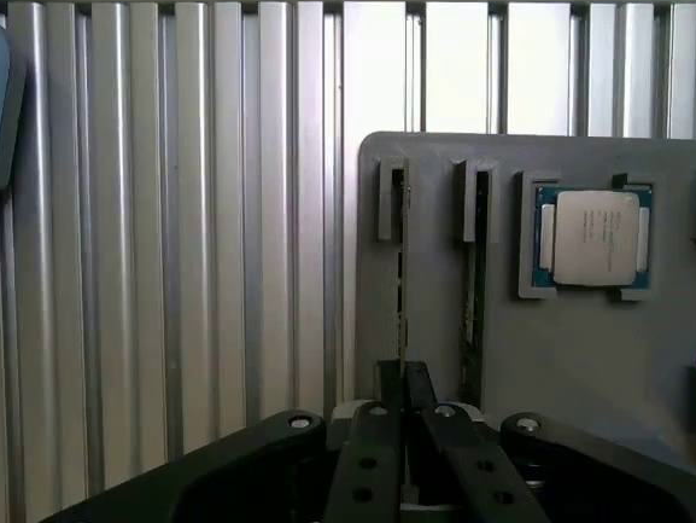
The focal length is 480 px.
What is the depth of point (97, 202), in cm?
23.0
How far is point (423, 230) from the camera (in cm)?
22.4
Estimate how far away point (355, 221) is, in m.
0.229
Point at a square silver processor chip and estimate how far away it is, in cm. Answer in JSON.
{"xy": [596, 221], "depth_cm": 20.9}
